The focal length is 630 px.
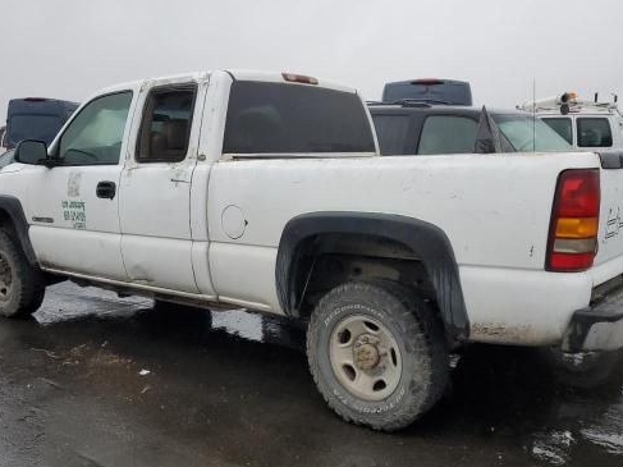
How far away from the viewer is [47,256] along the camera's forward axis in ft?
16.7

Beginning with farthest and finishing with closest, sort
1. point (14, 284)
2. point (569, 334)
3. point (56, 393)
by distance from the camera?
1. point (14, 284)
2. point (56, 393)
3. point (569, 334)

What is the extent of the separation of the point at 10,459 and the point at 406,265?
2268 millimetres

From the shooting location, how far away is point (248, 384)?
13.5 ft

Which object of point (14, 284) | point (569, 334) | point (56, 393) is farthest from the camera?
point (14, 284)

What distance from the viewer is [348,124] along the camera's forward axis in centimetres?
481

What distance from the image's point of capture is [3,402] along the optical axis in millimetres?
3856

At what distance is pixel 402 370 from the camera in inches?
128

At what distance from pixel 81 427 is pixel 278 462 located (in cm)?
119

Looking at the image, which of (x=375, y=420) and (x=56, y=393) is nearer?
(x=375, y=420)

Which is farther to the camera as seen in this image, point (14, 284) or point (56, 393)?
point (14, 284)

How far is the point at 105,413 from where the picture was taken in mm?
3687

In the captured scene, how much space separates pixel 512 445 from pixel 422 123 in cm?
374

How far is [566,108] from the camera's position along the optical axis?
984 centimetres

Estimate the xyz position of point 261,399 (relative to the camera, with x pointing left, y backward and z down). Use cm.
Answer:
(31, -387, 103)

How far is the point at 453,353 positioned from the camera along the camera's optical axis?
178 inches

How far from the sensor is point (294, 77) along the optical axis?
4.51m

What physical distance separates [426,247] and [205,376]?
6.58ft

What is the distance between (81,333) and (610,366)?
4152 mm

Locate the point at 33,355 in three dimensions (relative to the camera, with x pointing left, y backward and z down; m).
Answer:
(2.08, -4.72, 0.91)

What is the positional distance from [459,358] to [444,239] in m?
1.90

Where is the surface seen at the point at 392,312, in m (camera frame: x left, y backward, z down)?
(-0.42, -3.22, 0.41)

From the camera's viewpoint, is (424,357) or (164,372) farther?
(164,372)
